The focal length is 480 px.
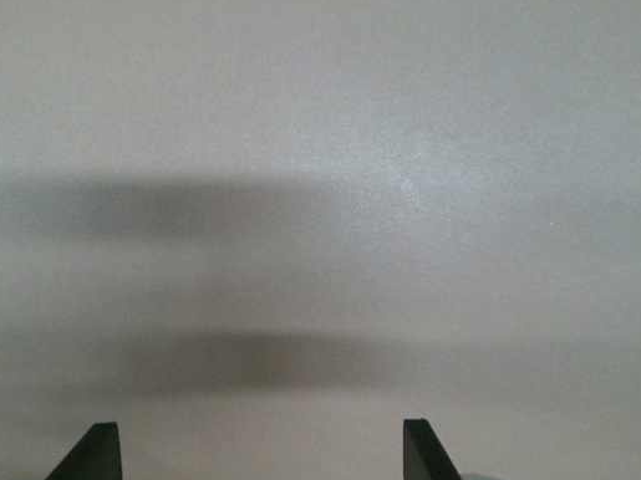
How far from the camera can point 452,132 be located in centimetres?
25.0

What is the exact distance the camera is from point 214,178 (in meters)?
0.245

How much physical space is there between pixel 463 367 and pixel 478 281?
0.048 meters

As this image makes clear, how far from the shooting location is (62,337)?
24.7 cm

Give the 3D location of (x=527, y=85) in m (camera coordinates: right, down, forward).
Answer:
(0.104, -0.078, 0.250)

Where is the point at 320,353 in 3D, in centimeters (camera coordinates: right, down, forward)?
(0.0, 6.1, 25.7)

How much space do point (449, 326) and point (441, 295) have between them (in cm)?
1.8

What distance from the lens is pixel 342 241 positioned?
25.2 centimetres

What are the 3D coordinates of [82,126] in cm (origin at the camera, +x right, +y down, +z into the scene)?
(-12.0, -5.8, 23.8)

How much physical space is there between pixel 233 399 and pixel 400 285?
0.358 feet

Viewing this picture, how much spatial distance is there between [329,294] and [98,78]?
0.160 metres

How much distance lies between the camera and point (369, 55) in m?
0.244

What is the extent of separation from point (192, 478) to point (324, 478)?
0.074 meters

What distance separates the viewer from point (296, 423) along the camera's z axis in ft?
0.854

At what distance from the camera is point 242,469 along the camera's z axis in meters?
0.261

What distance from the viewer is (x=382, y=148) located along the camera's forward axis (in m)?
0.249

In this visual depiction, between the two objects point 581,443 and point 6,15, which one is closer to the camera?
point 6,15

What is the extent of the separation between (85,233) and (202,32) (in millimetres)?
118

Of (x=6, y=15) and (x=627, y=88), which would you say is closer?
(x=6, y=15)

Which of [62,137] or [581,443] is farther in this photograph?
[581,443]

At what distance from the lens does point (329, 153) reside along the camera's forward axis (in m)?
0.247
